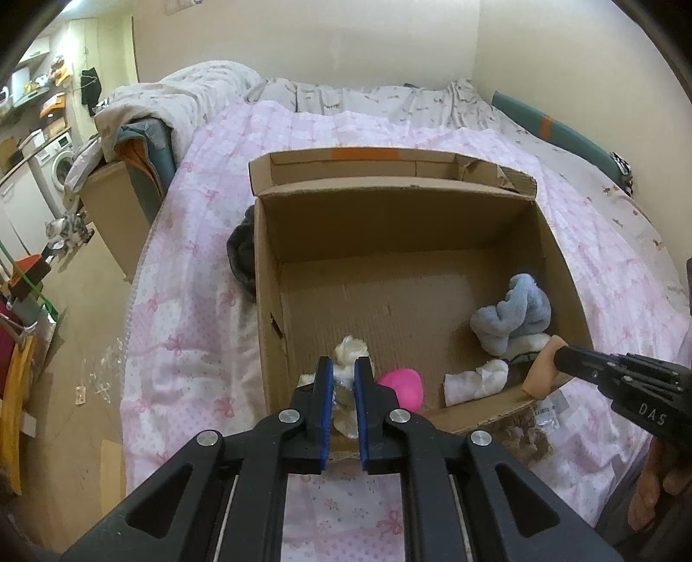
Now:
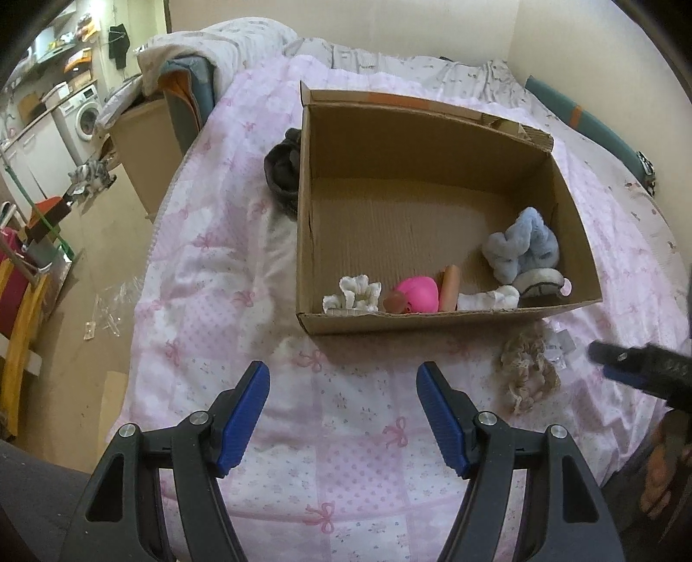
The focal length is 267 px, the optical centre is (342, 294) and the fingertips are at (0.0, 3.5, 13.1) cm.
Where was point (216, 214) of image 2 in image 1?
[184, 311]
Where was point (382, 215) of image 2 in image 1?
[357, 298]
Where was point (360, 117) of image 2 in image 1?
[318, 201]
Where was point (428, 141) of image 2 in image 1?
[400, 215]
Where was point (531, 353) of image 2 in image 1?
[522, 427]
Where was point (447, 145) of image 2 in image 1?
[422, 216]
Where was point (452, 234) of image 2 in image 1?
[434, 308]
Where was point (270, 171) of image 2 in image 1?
[234, 257]
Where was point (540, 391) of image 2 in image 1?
[533, 459]
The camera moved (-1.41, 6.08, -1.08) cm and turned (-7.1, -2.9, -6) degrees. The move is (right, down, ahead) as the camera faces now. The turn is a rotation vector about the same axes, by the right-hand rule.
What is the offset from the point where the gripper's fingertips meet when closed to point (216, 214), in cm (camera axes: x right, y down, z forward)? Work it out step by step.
Same point in image 1: (184, 311)
Lens distortion: too large to triangulate
Estimated depth ≈ 27.4 cm
Right of the camera ≈ -14.6 cm
Down from the camera ≈ -9.3 cm
Offset = (right, down, depth) - fingertips = (-14.6, -9.3, 27.4) - (0.0, 3.5, 13.1) = (-14.6, -12.8, 14.3) cm
Between the fingers? no
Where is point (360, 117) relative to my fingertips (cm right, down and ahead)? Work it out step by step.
Same point in image 1: (318, 201)
Lens distortion: too large to triangulate
Estimated depth ≈ 20.1 cm
Right of the camera ≈ 1.6 cm
Down from the camera ≈ -15.8 cm
Offset = (right, down, depth) - fingertips = (1.6, -15.8, 20.1) - (0.0, 3.5, 13.1) = (1.6, -19.3, 7.0) cm
Between the fingers? no
